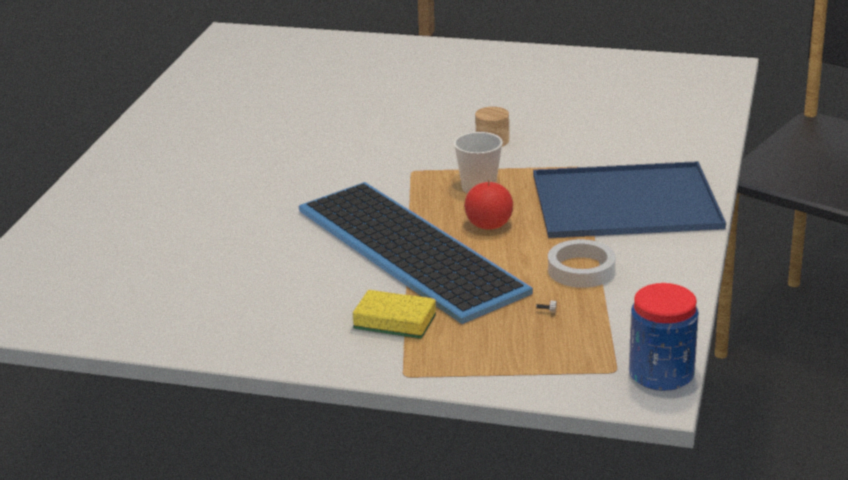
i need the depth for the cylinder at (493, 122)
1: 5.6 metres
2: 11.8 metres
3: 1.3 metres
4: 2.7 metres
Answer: 4: 2.7 metres
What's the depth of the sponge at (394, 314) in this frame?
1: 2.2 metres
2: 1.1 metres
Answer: 1: 2.2 metres
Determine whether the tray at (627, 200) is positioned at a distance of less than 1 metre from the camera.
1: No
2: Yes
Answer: 1: No
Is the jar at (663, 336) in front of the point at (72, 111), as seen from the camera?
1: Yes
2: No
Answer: 1: Yes
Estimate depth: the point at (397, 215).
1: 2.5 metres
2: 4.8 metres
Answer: 1: 2.5 metres
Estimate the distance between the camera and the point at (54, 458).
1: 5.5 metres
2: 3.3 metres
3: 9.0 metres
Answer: 2: 3.3 metres
